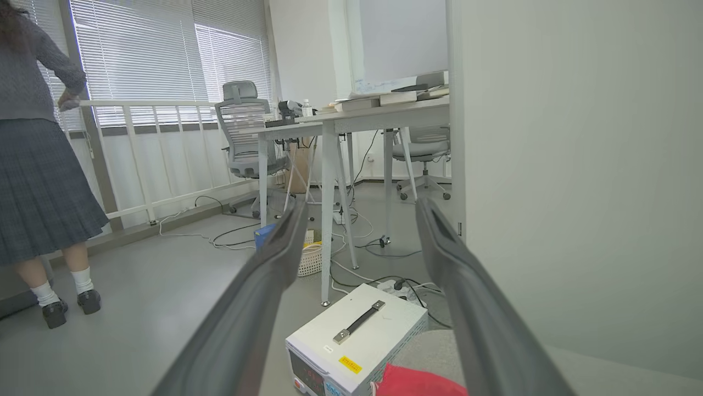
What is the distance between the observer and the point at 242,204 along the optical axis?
2.65 meters

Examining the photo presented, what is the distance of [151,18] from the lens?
200.0 cm

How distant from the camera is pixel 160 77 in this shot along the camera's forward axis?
6.897 feet

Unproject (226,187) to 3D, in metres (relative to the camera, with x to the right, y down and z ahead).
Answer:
(-1.273, -0.017, 2.729)

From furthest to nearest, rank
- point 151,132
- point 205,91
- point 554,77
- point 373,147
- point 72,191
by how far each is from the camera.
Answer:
point 373,147 → point 205,91 → point 151,132 → point 72,191 → point 554,77

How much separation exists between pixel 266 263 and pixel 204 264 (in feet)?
5.81

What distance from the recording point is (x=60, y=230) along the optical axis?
972 mm

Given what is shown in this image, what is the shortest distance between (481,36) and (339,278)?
1.11 m

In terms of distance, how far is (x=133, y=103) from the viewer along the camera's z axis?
1.96m

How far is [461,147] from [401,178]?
2.44 metres

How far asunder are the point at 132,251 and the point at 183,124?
3.682 ft

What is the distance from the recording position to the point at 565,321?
0.54m

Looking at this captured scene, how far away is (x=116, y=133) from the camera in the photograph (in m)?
1.95

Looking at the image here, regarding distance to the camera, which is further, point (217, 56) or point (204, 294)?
point (217, 56)

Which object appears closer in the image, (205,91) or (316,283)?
(316,283)

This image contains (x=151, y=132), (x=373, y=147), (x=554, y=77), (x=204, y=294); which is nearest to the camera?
(x=554, y=77)

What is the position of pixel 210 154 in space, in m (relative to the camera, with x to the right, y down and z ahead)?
(-1.360, -0.337, 2.576)

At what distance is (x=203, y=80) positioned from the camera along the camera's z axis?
7.831 ft

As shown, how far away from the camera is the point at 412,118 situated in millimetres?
734

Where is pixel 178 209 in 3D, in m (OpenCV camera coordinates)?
(-1.566, 0.185, 2.397)

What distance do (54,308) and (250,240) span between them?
3.234 ft

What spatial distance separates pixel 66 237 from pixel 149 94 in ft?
4.89

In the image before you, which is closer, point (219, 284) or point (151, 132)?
point (219, 284)
